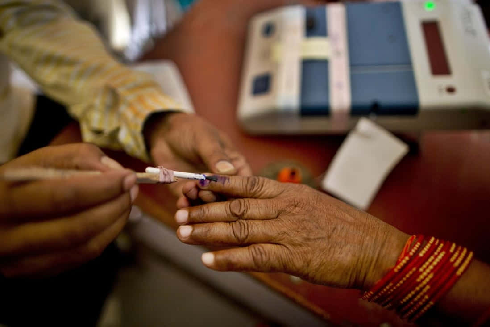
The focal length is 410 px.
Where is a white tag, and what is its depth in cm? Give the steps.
Position in the image: (363, 163)
Opposite edges: (339, 197), (386, 131)
Span in pixels = sqrt((386 - 339)^2 + (197 - 131)^2) = 81 px
Real span ≈ 8.5 cm
Depth = focal length * real span / span in pixels = 410 * 8.5 / 81 = 43.0 cm
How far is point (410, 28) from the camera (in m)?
0.413
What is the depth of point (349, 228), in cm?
27.8
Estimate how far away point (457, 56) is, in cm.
37.2
